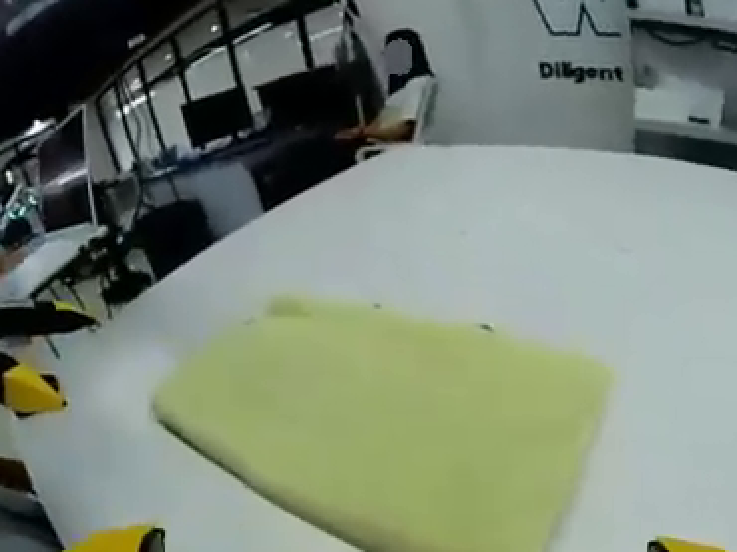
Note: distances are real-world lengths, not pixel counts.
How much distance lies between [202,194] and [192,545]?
249.1 centimetres

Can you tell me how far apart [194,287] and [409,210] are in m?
0.37

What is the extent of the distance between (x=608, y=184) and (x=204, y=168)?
7.321ft

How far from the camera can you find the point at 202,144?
2693mm

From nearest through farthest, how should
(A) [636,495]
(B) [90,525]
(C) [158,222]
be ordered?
(A) [636,495] → (B) [90,525] → (C) [158,222]

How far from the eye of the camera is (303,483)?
0.26 metres

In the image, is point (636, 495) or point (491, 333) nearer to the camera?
point (636, 495)

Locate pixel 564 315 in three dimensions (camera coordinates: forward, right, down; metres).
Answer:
(0.365, 0.184, 0.033)

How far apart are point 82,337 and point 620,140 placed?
8.877 feet

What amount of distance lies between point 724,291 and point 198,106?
3.00 metres

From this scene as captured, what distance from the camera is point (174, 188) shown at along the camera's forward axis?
2564 millimetres

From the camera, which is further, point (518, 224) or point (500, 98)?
point (500, 98)

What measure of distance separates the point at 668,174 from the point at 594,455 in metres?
0.76

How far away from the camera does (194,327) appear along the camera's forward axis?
50.7 cm

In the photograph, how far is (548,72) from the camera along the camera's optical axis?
7.298 ft

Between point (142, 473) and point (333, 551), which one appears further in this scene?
point (142, 473)

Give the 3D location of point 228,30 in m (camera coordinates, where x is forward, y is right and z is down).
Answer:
(3.789, -1.506, -2.678)

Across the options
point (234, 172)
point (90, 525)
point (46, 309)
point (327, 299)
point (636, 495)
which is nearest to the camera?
point (636, 495)

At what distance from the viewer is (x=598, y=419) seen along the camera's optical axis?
250 millimetres

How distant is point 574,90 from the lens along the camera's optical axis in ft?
7.19

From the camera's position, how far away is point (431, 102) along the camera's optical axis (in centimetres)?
207.7

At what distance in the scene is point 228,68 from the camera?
4.03 m

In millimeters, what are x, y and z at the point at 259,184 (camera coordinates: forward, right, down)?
(2260, -601, -522)
